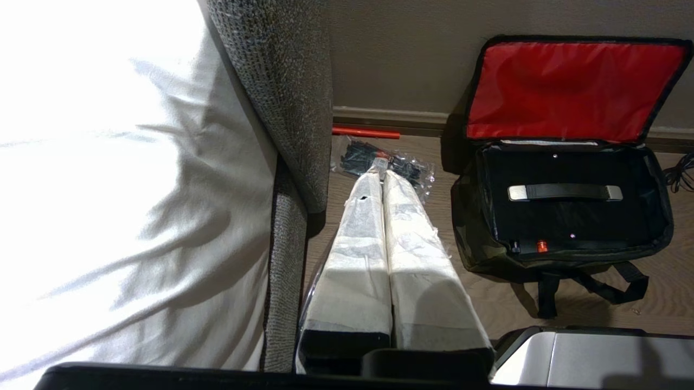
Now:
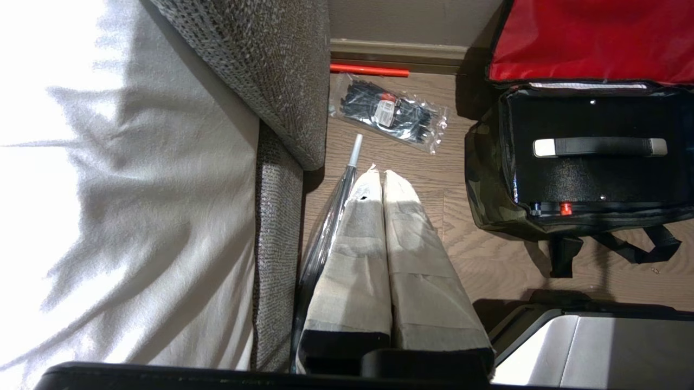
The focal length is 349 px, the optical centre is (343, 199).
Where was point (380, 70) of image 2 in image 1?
[375, 133]
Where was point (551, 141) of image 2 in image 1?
[522, 187]
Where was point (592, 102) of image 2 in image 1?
[554, 156]
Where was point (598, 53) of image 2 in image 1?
[553, 117]
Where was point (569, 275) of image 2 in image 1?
[554, 314]
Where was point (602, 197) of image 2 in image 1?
[572, 235]
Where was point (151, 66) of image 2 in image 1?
[221, 96]
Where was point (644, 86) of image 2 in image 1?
[595, 144]
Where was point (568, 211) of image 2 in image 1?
[544, 248]
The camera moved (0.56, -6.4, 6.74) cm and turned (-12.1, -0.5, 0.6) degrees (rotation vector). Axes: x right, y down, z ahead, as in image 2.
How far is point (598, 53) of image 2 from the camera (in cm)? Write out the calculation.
Match in image 1: (553, 117)
Lens distortion: small
Corrected for the turn = (553, 117) rotated by (12.1, 0.5, -0.6) degrees = (572, 31)
Shift in x = 572 - 598 = -26 px
Pixels from centre = 572 - 343 = 229 px
Depth = (focal length * move right - pixels from centre * move ahead) / shift = (349 * 0.56 - 229 * 6.74) / (-26) = (195.44 - 1543.46) / (-26) = -1348.02 / (-26) = 51.8 cm
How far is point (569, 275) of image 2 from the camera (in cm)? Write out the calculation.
Match in image 1: (554, 314)
Lens distortion: small
Corrected for the turn = (554, 314) rotated by (12.1, 0.5, -0.6) degrees = (549, 235)
Shift in y = 235 - 275 = -40 px
Pixels from centre = 235 - 199 = 36 px
Depth = (focal length * move down - pixels from centre * move ahead) / shift = (349 * (-6.4) - 36 * 6.74) / (-40) = (-2233.6 - 242.64) / (-40) = -2476.24 / (-40) = 61.9 cm
